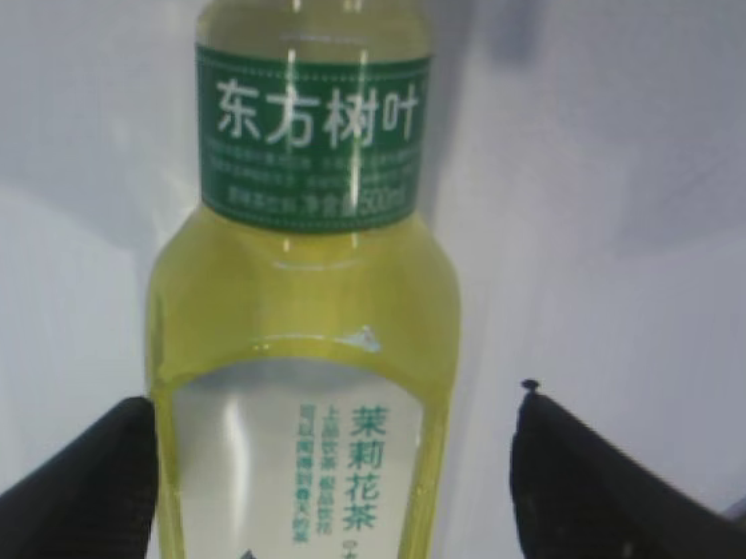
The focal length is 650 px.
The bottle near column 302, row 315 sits 2.9 cm from the gripper's fingertips.
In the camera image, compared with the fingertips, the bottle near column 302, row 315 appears higher.
